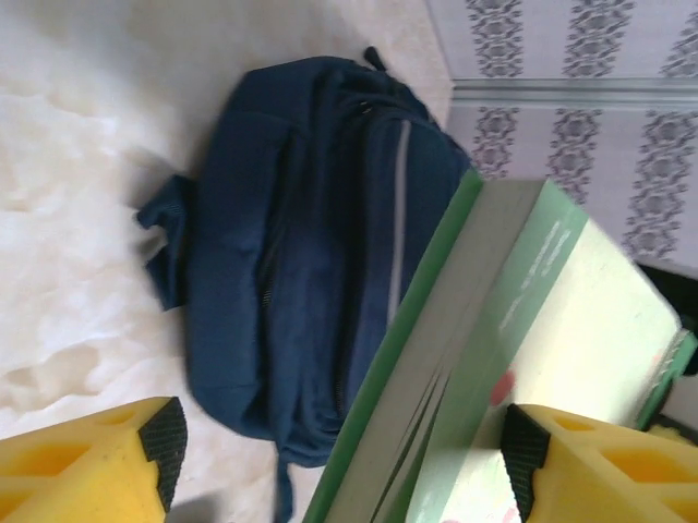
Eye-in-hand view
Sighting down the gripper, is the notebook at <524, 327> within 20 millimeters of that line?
no

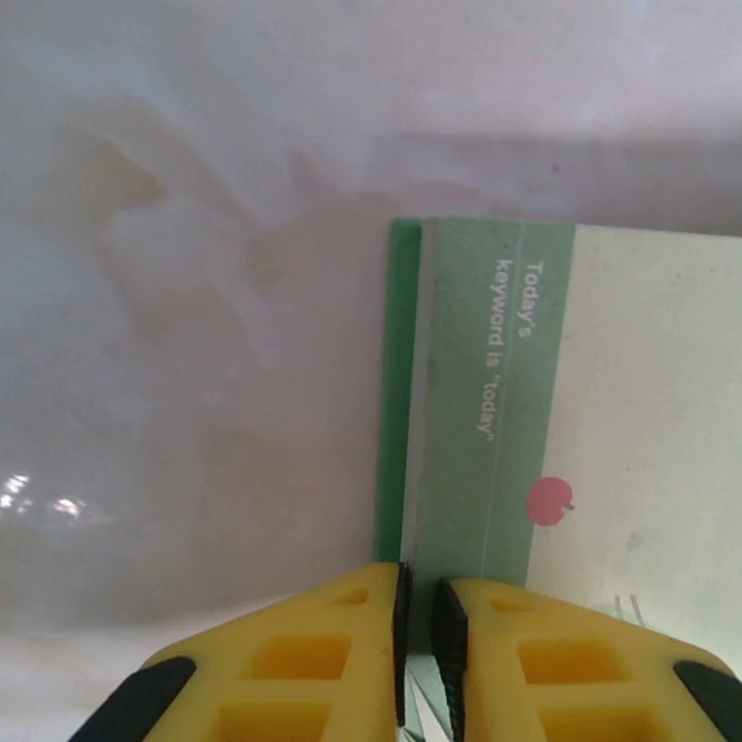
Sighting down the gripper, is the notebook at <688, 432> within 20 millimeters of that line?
no

